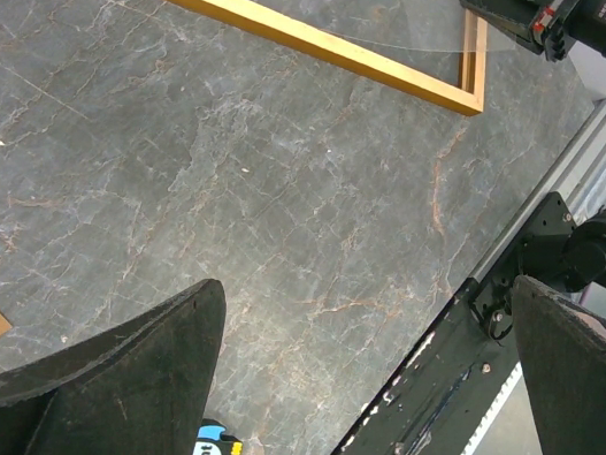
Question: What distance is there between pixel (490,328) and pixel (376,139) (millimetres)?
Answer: 230 millimetres.

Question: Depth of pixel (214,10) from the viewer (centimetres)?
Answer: 38.7 centimetres.

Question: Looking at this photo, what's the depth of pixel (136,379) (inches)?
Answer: 3.8 inches.

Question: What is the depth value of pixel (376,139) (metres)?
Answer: 0.461 metres.

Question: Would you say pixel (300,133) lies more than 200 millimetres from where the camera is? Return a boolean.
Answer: True

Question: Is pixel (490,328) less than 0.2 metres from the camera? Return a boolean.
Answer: False

